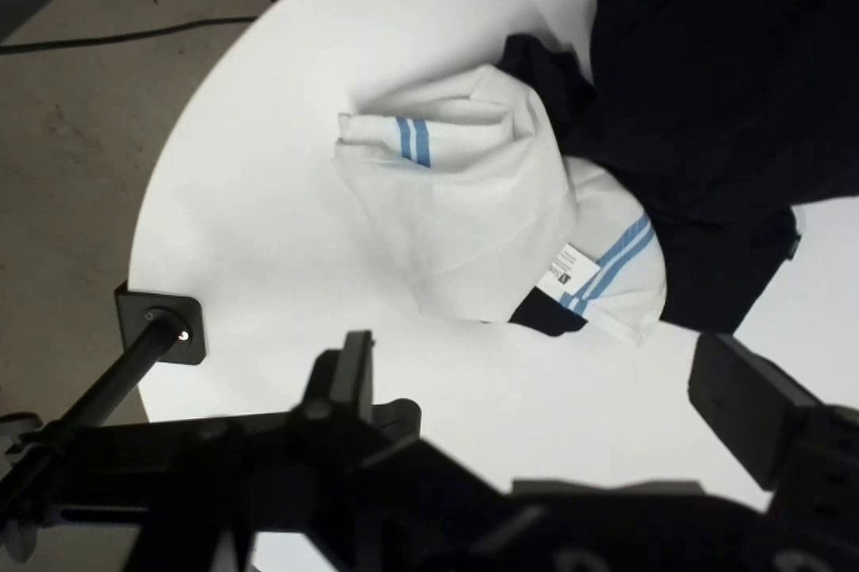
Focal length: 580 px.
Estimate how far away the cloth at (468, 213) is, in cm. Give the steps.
True span ≈ 20.9 cm
Endpoints: (420, 85), (508, 317)
Span in pixels = sqrt((508 - 420)^2 + (317 - 85)^2) = 248 px
Distance from the camera = focal length * true span / span in pixels = 580 * 20.9 / 248 = 48.9 cm
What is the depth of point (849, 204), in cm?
50.7
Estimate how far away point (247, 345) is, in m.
0.624
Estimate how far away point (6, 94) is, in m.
1.320
